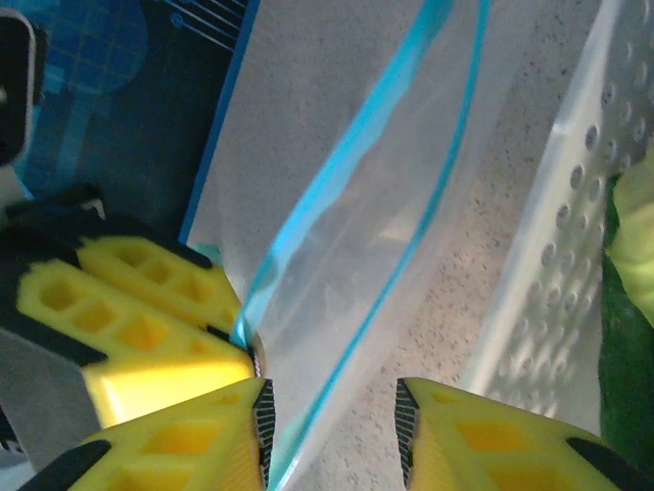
Estimate how far from the lens the spot at pixel column 347, row 278 is.
(a) 200 millimetres
(b) 295 millimetres
(b)
What is the direct line distance between the spot at pixel column 347, row 278 and the spot at pixel column 296, row 127?
(a) 218 millimetres
(b) 141 millimetres
(a)
Tell me whether the spot at pixel column 296, row 127 is closer to the camera than the spot at pixel column 149, row 389.
(a) No
(b) Yes
(a)
How far does the camera sit from the spot at pixel column 271, row 69?
(a) 523 millimetres
(b) 1821 millimetres
(c) 976 millimetres
(a)
